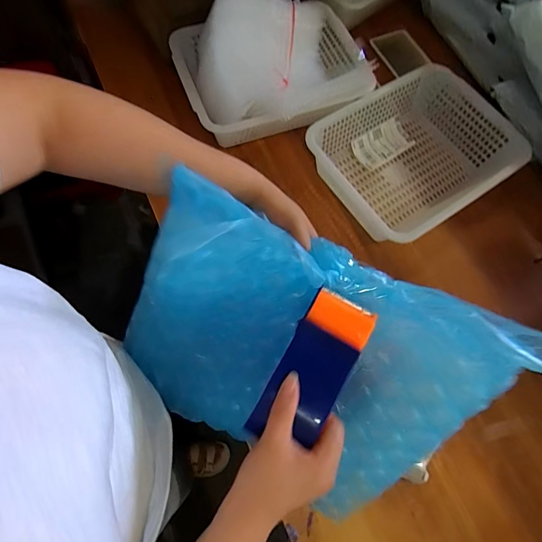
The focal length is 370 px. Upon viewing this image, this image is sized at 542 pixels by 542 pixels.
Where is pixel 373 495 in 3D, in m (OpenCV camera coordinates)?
(0.119, 0.263, 0.461)

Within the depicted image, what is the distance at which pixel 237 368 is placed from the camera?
440 mm

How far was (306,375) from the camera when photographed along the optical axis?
34.0 centimetres

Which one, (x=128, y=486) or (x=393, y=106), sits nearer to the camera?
(x=128, y=486)

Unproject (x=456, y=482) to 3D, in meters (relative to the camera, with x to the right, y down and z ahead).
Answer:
(0.278, 0.317, 0.597)

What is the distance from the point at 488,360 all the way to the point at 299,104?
48.8 cm

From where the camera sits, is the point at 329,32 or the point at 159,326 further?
the point at 329,32

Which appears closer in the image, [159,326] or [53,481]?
[53,481]

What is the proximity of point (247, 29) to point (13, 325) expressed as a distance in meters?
0.586

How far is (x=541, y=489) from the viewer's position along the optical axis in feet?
1.996

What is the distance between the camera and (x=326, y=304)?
346 millimetres

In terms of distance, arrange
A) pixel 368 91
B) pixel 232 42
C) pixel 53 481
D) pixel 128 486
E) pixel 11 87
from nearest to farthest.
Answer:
pixel 53 481, pixel 11 87, pixel 128 486, pixel 232 42, pixel 368 91

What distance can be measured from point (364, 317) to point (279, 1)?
56.4 cm

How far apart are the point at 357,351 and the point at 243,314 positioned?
0.122m

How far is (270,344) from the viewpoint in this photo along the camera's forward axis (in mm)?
411

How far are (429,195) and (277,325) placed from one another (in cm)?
50.1

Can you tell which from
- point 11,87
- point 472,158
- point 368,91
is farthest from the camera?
point 472,158

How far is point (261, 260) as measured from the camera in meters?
0.329

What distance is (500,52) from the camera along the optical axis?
0.798m

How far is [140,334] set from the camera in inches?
18.26

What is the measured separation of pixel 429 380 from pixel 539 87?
56.9 cm

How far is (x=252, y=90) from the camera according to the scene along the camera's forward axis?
0.628 m

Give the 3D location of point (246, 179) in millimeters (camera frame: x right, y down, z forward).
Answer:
(-27, -95, 377)
